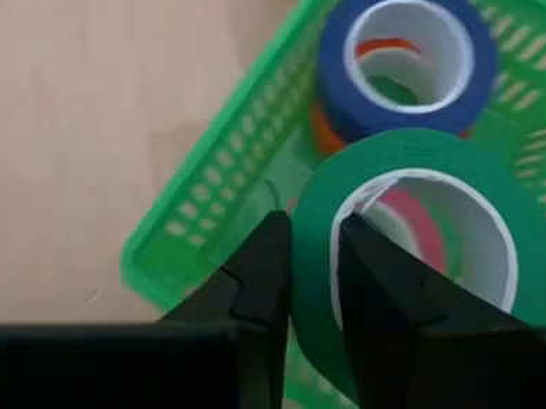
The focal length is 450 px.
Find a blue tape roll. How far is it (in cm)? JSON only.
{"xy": [363, 116], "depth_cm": 14.7}
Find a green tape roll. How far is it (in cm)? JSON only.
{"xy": [422, 159], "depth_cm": 10.5}
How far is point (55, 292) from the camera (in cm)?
17.9
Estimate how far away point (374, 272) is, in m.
0.074
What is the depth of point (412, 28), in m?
0.161
